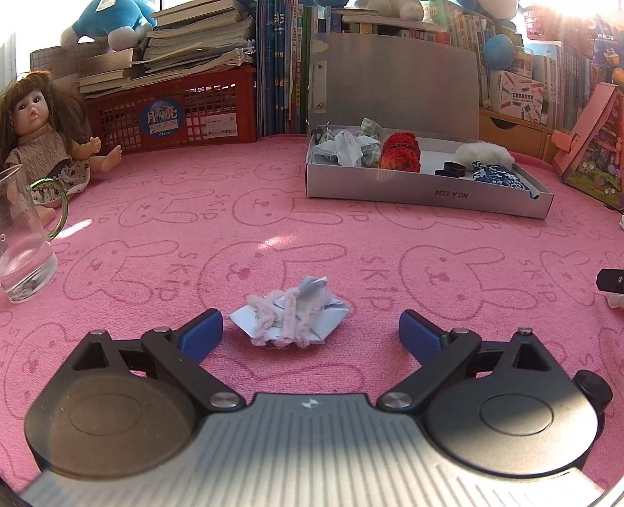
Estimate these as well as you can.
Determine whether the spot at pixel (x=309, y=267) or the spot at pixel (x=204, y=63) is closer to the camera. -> The spot at pixel (x=309, y=267) is closer to the camera.
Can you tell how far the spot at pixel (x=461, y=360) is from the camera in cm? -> Looks like 7.5 cm.
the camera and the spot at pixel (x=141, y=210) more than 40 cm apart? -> no
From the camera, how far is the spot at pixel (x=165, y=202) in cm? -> 29.2 cm, roughly.
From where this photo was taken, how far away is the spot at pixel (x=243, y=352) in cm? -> Maybe 14.4 cm.
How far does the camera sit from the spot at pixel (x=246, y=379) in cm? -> The depth is 13.0 cm.
